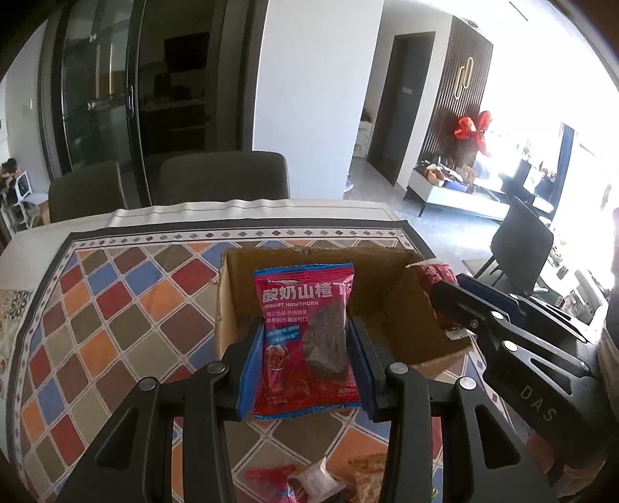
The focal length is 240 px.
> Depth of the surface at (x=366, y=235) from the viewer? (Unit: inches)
Roughly 21.7 in
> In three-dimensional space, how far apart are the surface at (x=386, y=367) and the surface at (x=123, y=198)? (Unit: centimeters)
Roughly 83.5 cm
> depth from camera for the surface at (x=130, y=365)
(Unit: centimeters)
Roughly 24.9 cm
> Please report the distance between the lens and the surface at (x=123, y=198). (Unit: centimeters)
Roughly 57.9 cm
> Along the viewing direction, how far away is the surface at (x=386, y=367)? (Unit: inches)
Roughly 3.1 in
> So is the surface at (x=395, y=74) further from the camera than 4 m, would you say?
No
